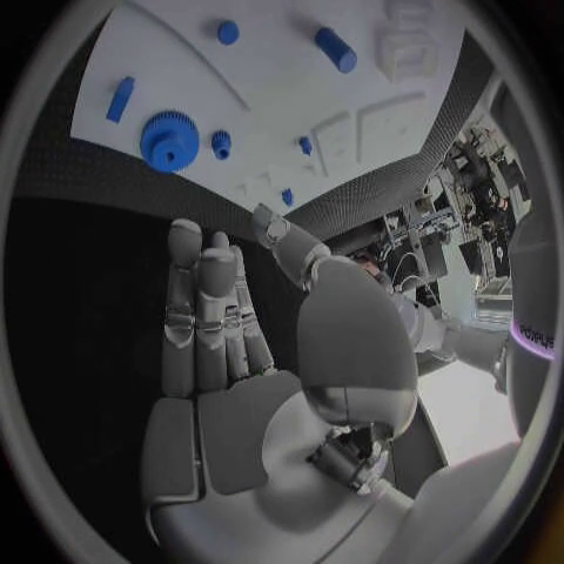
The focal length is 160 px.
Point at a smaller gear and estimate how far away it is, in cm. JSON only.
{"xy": [221, 145], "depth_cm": 13.0}
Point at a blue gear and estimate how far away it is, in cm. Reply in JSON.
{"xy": [168, 140], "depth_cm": 9.8}
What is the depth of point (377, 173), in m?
0.283
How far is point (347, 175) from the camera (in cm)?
27.4
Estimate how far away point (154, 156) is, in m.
0.104
